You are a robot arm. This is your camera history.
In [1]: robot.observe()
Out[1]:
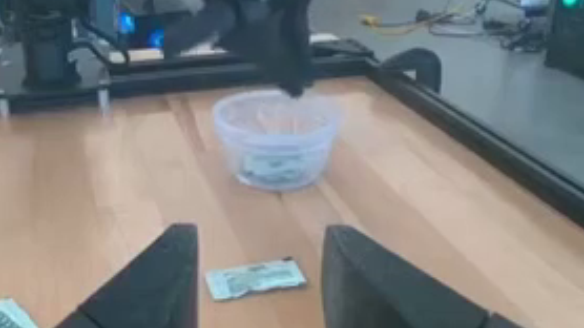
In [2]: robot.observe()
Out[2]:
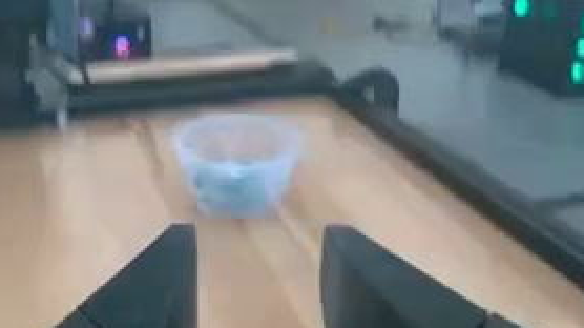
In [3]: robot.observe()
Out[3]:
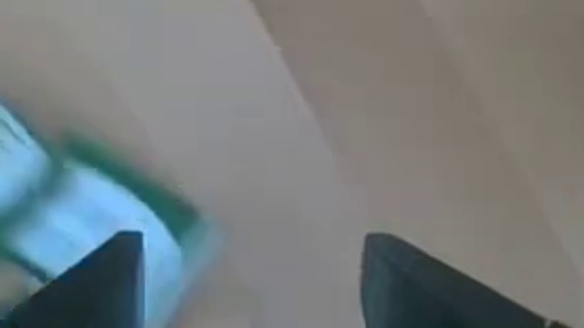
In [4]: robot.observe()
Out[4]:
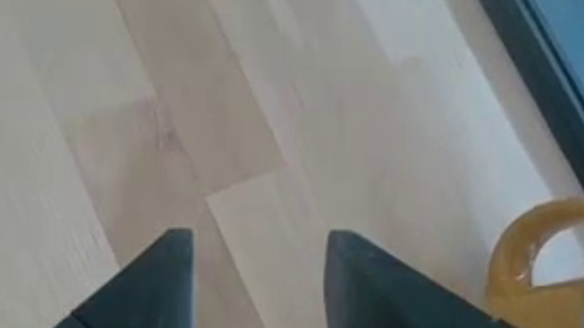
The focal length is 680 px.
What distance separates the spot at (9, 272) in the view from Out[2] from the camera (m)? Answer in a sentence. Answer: Looking through the camera, the spot at (9, 272) in the view from Out[2] is about 0.458 meters away.
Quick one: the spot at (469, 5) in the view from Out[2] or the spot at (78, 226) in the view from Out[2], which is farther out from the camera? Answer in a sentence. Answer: Comparing the spot at (469, 5) in the view from Out[2] and the spot at (78, 226) in the view from Out[2], the more distant object is the spot at (469, 5) in the view from Out[2].
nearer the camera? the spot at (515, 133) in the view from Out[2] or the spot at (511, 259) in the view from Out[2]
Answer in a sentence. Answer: From the camera's viewpoint, the closer of the spot at (515, 133) in the view from Out[2] and the spot at (511, 259) in the view from Out[2] is the spot at (511, 259) in the view from Out[2].
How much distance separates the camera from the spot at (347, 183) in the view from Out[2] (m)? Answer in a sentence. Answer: The spot at (347, 183) in the view from Out[2] is at a depth of 0.620 meters.
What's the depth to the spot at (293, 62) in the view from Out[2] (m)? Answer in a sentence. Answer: From where the picture was taken, the spot at (293, 62) in the view from Out[2] is about 0.895 meters away.
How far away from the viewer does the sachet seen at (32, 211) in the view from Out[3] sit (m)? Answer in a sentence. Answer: The distance from the camera to the sachet seen at (32, 211) in the view from Out[3] is 0.179 meters.
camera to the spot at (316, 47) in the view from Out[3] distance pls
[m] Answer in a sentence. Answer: The depth of the spot at (316, 47) in the view from Out[3] is 0.204 meters.
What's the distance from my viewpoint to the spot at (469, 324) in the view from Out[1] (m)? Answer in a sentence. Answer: The distance from the camera to the spot at (469, 324) in the view from Out[1] comes out to 0.076 meters.
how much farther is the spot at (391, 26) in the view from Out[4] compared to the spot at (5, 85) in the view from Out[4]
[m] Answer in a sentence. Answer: The range offset of the spot at (391, 26) in the view from Out[4] beyond the spot at (5, 85) in the view from Out[4] is 0.138 meters.
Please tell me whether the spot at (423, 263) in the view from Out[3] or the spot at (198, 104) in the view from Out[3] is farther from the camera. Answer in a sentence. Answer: Between the spot at (423, 263) in the view from Out[3] and the spot at (198, 104) in the view from Out[3], the more distant from the lens is the spot at (198, 104) in the view from Out[3].
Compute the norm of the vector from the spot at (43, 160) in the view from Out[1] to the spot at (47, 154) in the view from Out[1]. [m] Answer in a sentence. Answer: Between the spot at (43, 160) in the view from Out[1] and the spot at (47, 154) in the view from Out[1], the distance is 0.016 meters.
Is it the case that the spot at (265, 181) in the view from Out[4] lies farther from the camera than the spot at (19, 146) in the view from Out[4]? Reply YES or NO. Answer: YES
